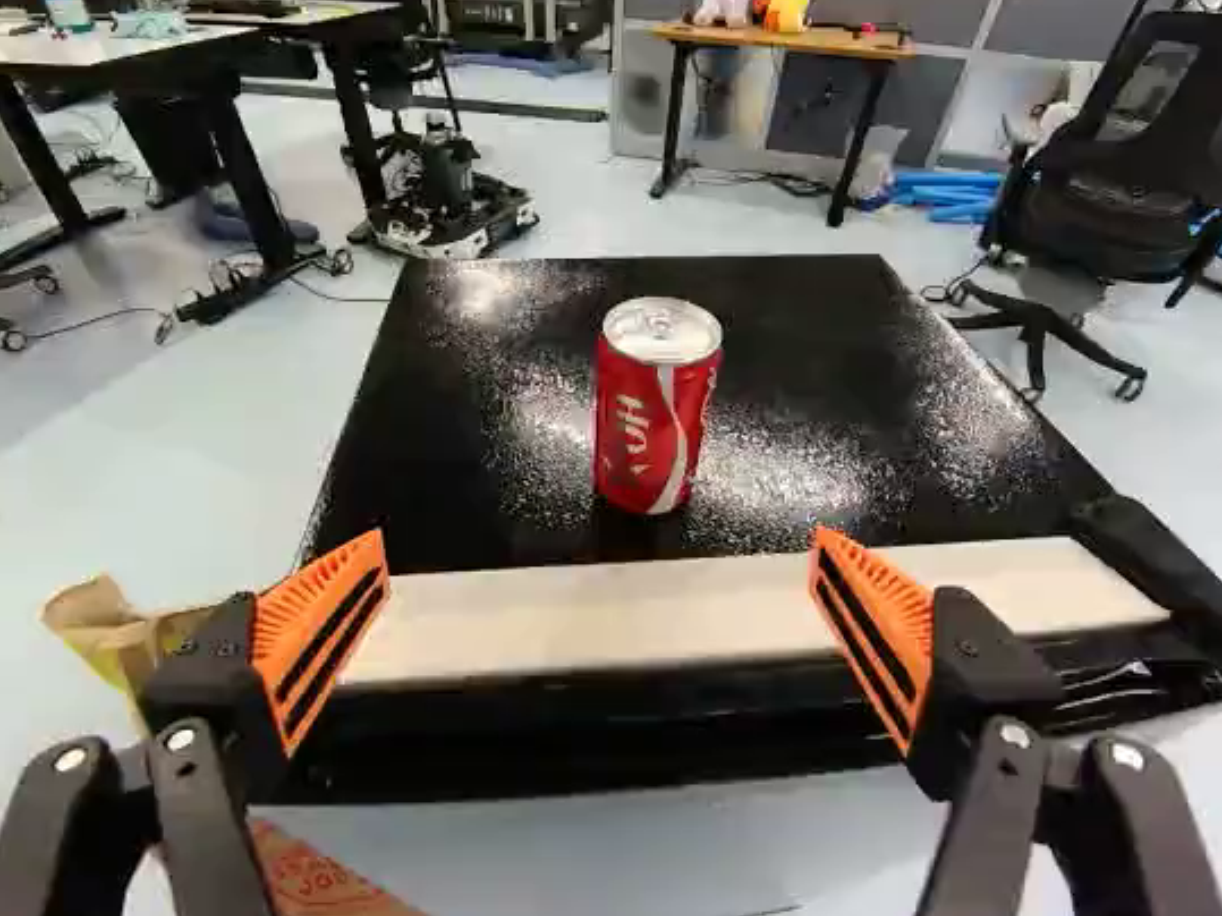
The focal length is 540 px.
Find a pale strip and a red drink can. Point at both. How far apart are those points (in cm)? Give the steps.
Pale strip: at (640, 620), depth ≈ 25.4 cm
Red drink can: at (656, 409), depth ≈ 24.6 cm
Offset in the image plane ≈ 9.9 cm
Depth offset = 25.4 − 24.6 = 0.8 cm
Total distance = √(offset in the image plane² + depth offset²) = √(9.9² + 0.8²) = 9.9 cm
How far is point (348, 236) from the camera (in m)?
2.301
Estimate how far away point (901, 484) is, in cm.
32.1
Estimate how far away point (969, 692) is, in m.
0.111
